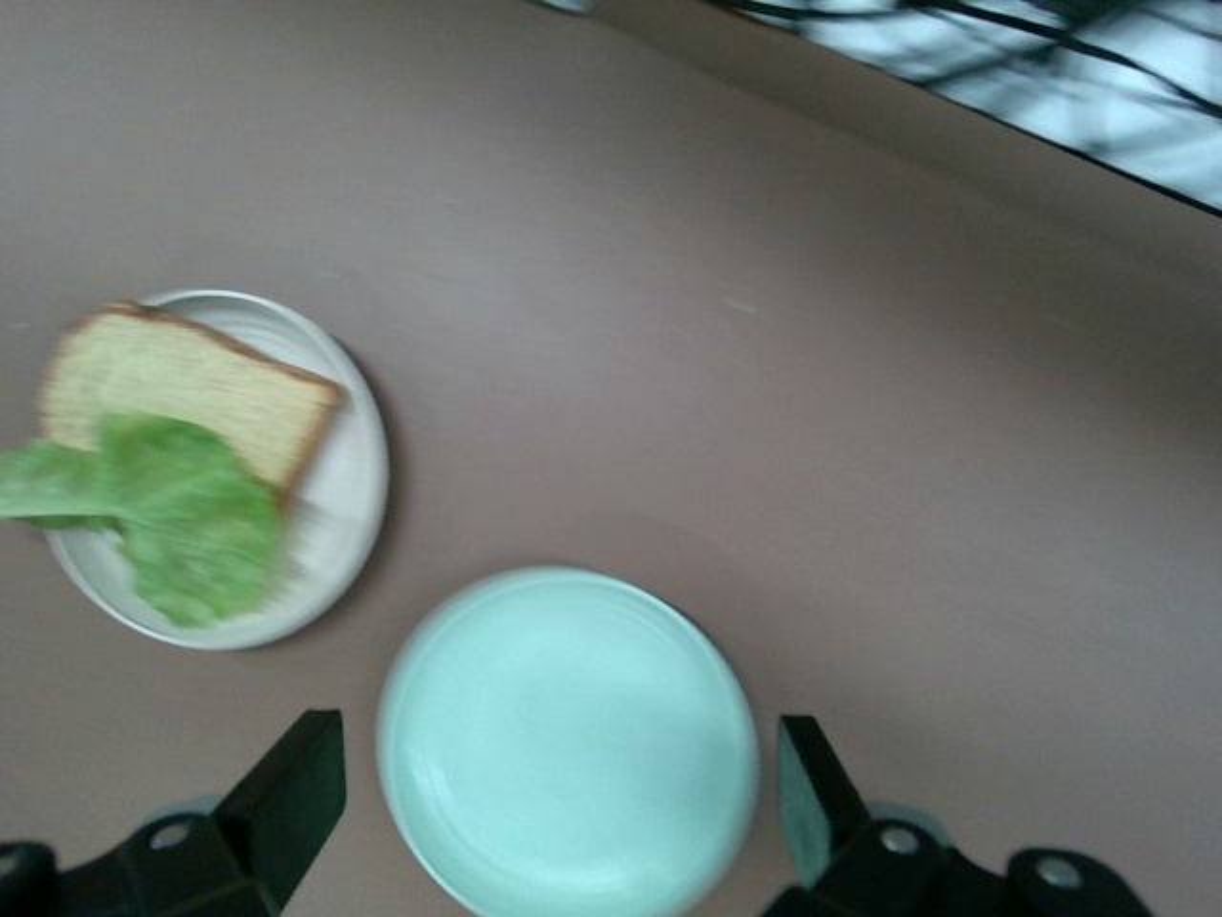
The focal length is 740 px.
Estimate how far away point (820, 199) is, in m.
0.408
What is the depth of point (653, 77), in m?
0.414
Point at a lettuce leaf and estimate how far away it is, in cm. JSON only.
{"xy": [163, 482], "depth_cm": 38.5}
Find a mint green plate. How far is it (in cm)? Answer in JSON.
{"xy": [569, 759], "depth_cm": 41.1}
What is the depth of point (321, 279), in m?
0.427
